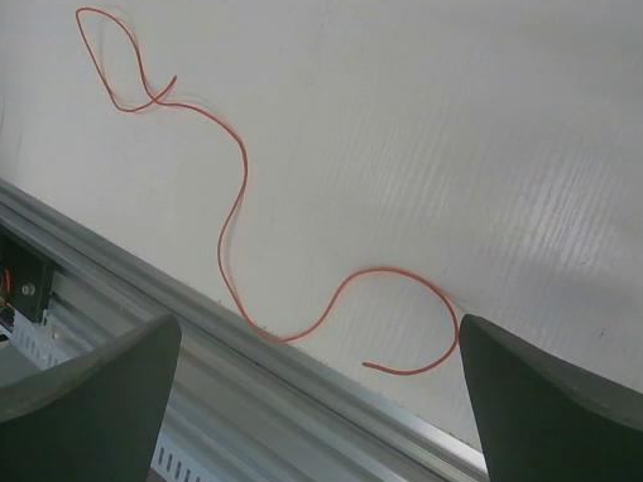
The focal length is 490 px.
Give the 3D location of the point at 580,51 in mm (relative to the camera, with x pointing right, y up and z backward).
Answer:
(123, 90, -239)

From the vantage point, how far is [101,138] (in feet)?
1.441

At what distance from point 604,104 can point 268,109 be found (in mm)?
200

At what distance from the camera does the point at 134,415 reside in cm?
11.4

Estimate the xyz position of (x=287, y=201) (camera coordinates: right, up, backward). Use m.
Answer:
(-0.023, 0.026, -0.332)

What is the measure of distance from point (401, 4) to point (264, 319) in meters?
0.216

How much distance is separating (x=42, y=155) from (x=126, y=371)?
1.519ft

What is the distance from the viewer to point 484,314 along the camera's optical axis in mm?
263

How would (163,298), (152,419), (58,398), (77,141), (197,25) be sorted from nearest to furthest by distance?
(58,398), (152,419), (197,25), (163,298), (77,141)

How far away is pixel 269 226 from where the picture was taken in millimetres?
340

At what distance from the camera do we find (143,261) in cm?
41.4

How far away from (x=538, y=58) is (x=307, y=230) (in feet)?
0.531

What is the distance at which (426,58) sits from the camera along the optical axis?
280mm

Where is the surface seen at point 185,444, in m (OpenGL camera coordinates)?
(-0.111, -0.165, -0.388)

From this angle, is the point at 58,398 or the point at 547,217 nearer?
the point at 58,398

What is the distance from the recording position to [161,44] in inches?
15.55

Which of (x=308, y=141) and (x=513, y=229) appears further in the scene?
(x=308, y=141)

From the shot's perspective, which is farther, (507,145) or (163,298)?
(163,298)

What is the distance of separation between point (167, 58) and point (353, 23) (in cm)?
16.4

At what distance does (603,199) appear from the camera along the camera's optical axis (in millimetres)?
233

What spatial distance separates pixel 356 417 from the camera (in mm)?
308

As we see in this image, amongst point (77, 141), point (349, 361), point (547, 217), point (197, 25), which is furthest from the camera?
point (77, 141)

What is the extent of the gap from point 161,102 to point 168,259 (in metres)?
0.123
